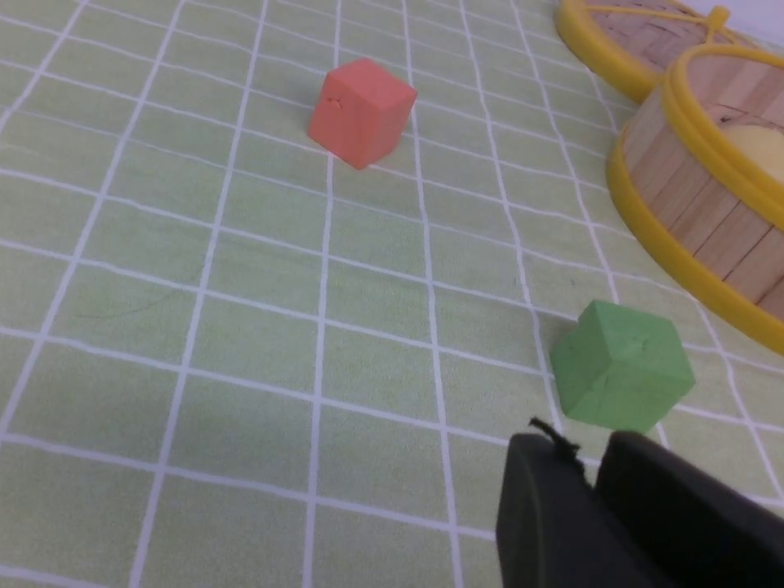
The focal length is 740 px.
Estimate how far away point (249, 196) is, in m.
0.332
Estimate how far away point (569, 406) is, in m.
0.290
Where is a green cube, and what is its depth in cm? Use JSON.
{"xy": [621, 365], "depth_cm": 27.1}
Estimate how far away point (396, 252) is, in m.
0.335
